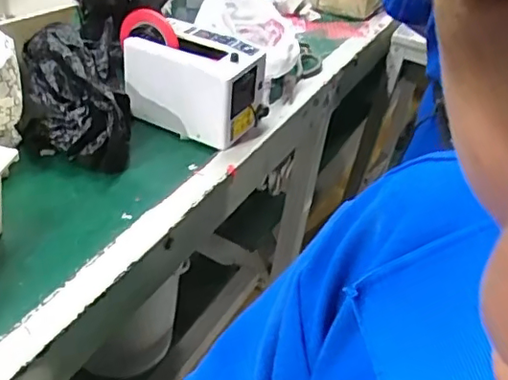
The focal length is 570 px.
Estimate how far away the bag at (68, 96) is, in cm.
98.2
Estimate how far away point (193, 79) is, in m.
0.933
